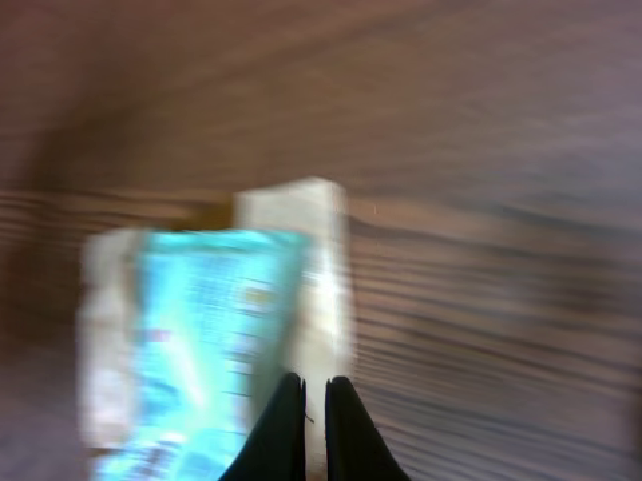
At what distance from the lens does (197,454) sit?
19.1 centimetres

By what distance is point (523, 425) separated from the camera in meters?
0.141

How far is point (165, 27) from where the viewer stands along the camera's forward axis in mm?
232

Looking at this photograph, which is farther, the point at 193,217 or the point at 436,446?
the point at 193,217

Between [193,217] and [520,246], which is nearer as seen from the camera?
[520,246]

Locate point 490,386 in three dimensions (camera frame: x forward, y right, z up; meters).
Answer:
(0.146, 0.058, -0.050)

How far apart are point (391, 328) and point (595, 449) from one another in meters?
0.074

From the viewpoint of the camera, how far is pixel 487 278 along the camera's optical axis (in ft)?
0.488

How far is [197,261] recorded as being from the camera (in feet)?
0.635

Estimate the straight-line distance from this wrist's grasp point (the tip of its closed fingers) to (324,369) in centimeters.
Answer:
8.1

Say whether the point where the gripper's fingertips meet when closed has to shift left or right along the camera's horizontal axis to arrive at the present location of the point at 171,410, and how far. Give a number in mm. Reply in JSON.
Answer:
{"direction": "left", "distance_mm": 69}

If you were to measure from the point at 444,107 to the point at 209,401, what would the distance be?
0.154 m

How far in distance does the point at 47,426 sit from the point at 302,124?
23.7cm

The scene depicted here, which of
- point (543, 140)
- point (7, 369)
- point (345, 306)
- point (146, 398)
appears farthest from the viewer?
point (7, 369)

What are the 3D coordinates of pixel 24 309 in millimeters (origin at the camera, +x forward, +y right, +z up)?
(279, -190, -44)

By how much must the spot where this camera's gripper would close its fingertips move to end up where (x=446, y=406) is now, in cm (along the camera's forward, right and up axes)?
(5.8, 4.3, -2.5)

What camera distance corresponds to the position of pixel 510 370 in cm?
14.4

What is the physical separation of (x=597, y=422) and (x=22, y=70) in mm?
376

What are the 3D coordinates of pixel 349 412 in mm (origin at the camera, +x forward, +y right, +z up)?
(74, 5, -29)

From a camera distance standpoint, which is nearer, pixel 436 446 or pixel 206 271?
pixel 436 446

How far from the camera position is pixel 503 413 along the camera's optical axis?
0.144 meters

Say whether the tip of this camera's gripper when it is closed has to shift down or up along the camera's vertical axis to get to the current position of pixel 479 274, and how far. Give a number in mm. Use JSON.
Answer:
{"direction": "up", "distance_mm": 23}

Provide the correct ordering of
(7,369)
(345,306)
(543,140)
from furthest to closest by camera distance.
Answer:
1. (7,369)
2. (345,306)
3. (543,140)

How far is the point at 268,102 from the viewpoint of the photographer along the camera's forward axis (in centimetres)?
19.7

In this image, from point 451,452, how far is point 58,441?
230mm

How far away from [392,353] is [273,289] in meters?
0.054

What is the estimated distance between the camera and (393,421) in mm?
162
